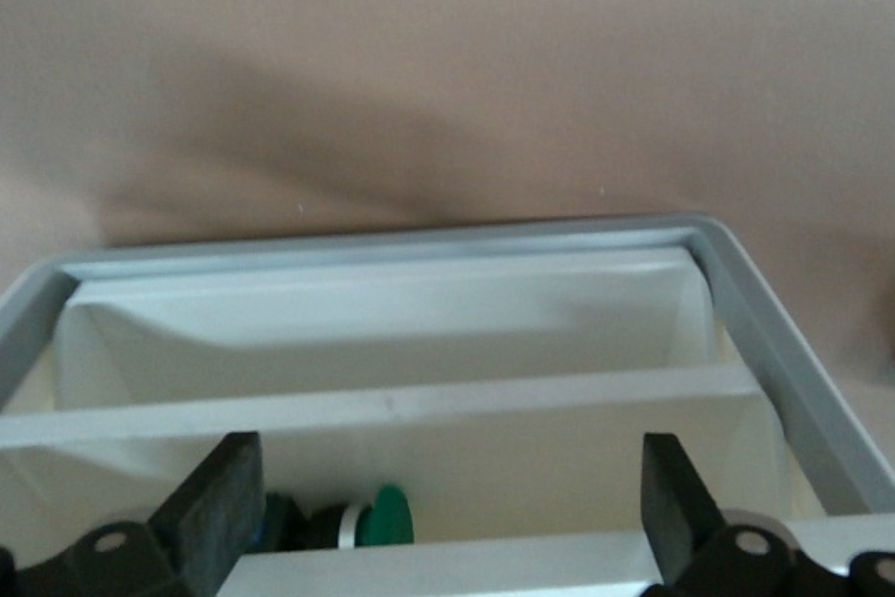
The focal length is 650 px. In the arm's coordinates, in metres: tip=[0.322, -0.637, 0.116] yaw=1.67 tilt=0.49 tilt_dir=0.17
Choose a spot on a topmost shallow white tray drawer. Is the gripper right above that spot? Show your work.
Topmost shallow white tray drawer: at (391, 320)
Spot straight below the gripper: (454, 211)
Gap right in the picture ~ -0.028 m
Gap up in the picture ~ -0.039 m
Picture right, in the arm's axes = (cos(yaw), sin(yaw)) = (cos(1.67), sin(1.67)) = (-0.099, 0.995)
Picture up, in the arm's axes = (-sin(yaw), cos(yaw)) = (-0.995, -0.099)
Move = gap right * picture right + gap up * picture up = -0.028 * (-0.099, 0.995) + (-0.039) * (-0.995, -0.099) = (0.042, -0.024) m
Target = tip + move = (0.322, -0.637) + (0.042, -0.024) = (0.364, -0.661) m
Distance to move = sqrt(0.042**2 + (-0.024)**2) = 0.048 m
Lined up (within 0.02 m)? 0.048 >= 0.02, so no
